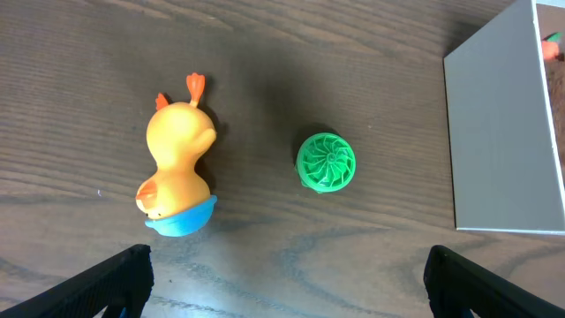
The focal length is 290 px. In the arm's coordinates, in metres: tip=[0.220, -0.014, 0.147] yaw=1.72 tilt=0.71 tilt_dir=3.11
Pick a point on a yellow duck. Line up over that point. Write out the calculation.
Yellow duck: pixel (181, 132)
Where the gripper would land: (254, 240)
Offset right in the image ≈ -0.060 m
Offset up in the image ≈ 0.080 m
Image right, in the arm's axes = (cos(yaw), sin(yaw)) = (cos(1.72), sin(1.72)) = (-0.149, 0.989)
Image up, in the arm's axes = (-sin(yaw), cos(yaw)) = (-0.989, -0.149)
Move = offset right · image right + offset up · image up = -0.060 · (-0.149, 0.989) + 0.080 · (-0.989, -0.149) = (-0.070, -0.071) m
Target = tip + move = (0.220, -0.014) + (-0.070, -0.071) = (0.150, -0.085) m
Length of the move = √((-0.070)² + (-0.071)²) = 0.100 m
Lined up before moving (within 0.02 m)? 0.100 ≥ 0.02, so no
